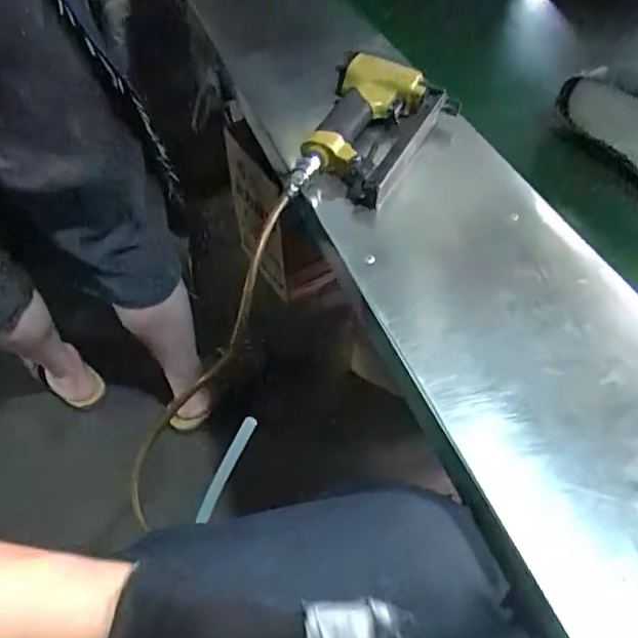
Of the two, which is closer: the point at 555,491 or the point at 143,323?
the point at 555,491

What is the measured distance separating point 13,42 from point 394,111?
1.542 feet

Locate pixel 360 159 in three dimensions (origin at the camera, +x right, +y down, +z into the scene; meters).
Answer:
(0.043, -0.166, 0.608)

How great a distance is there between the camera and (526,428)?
0.431 metres

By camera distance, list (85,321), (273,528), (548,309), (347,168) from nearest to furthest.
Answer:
1. (273,528)
2. (548,309)
3. (347,168)
4. (85,321)

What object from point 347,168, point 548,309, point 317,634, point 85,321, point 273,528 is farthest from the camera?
point 85,321

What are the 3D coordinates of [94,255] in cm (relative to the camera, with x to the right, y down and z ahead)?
(-33.7, -9.5, 87.8)

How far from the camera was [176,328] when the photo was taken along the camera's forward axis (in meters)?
1.093

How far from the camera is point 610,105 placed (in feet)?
2.099

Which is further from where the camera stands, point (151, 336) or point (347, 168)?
point (151, 336)

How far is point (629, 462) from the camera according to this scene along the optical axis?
41.2 cm

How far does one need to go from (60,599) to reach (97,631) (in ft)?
0.084

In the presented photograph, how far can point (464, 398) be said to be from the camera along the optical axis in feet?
1.478

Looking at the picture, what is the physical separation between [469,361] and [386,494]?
4.85 inches

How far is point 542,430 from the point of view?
1.409ft

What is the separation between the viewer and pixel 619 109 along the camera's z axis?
2.096ft

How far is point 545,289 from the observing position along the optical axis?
0.522 m

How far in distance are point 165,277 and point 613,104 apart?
0.682 meters

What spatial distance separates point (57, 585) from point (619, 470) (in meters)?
0.363

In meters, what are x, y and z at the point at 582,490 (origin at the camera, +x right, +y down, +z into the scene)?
(0.182, 0.119, 0.403)

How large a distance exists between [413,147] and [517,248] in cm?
16.0

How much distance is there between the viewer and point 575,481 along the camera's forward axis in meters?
0.406

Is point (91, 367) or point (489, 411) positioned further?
point (91, 367)
